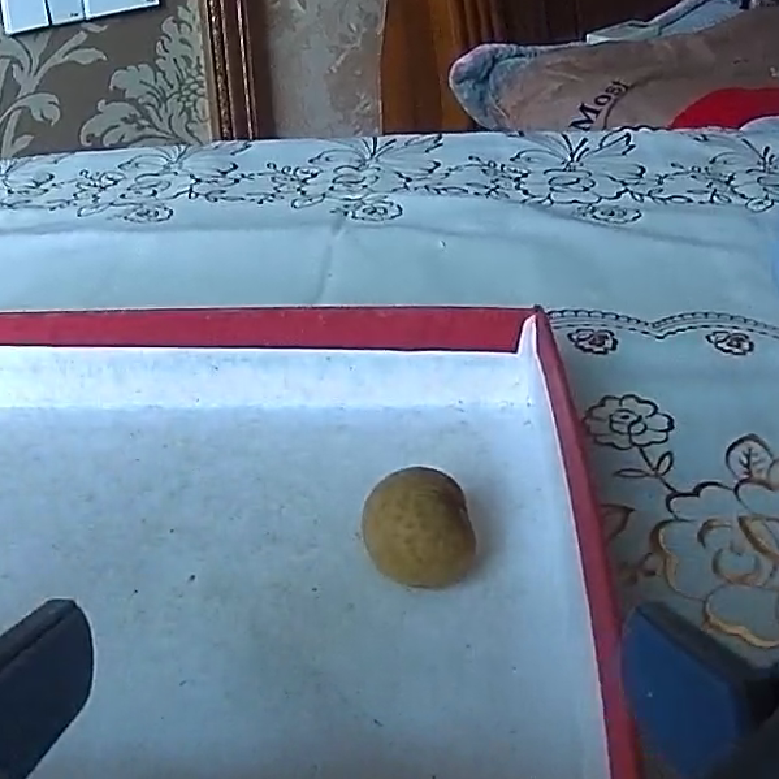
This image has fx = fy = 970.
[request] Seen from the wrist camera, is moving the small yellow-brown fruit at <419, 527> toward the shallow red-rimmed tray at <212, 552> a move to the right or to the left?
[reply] left
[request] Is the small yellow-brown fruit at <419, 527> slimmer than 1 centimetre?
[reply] No.
